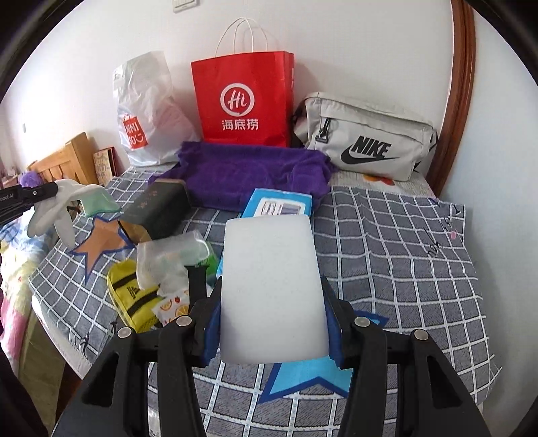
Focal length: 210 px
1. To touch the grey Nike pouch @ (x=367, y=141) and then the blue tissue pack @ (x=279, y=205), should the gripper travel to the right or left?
left
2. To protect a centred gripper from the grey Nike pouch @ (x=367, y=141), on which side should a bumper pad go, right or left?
right
